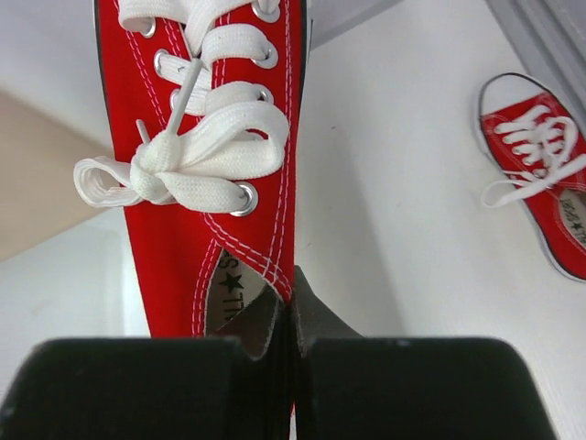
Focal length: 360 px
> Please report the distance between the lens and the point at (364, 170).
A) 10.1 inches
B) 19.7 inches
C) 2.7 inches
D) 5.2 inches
B)
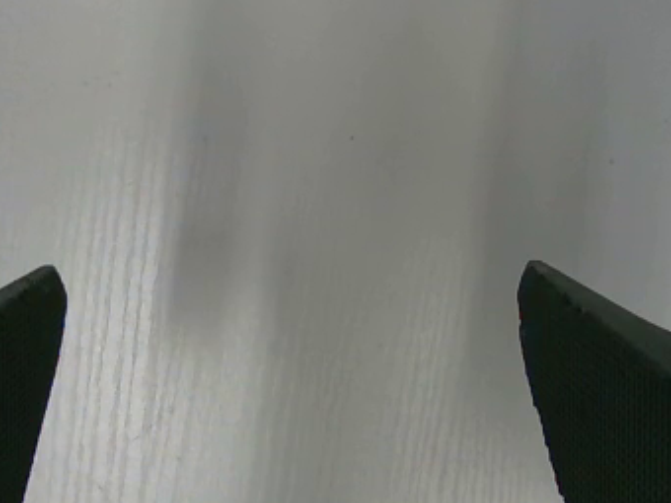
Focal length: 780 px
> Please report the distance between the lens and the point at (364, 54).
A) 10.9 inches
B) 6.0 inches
A)
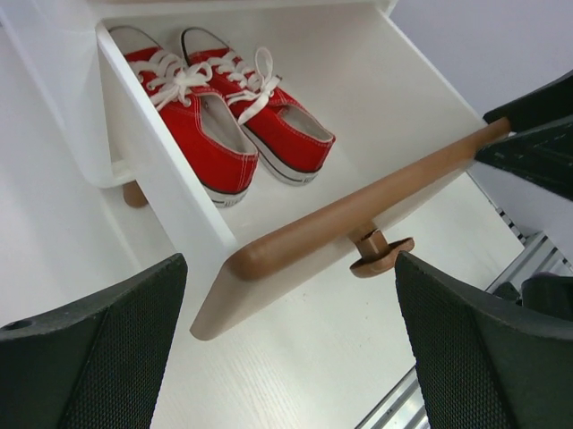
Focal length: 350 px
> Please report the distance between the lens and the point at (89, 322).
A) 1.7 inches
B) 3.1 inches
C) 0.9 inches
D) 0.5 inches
B)
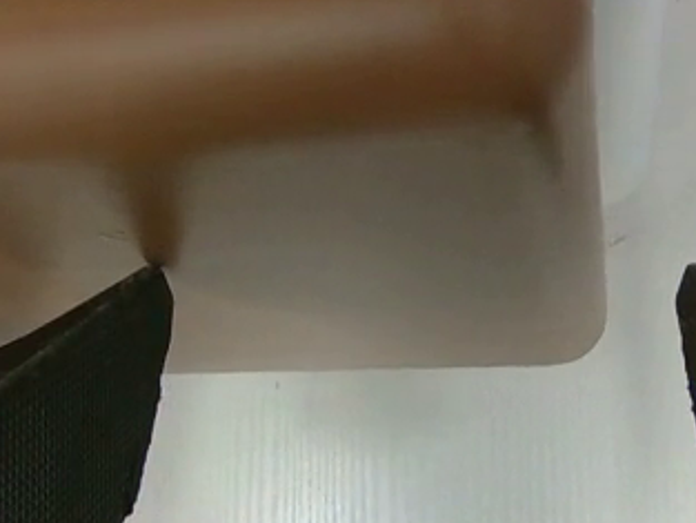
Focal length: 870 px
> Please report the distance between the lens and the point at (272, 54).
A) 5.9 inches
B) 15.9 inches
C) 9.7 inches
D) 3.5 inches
D)
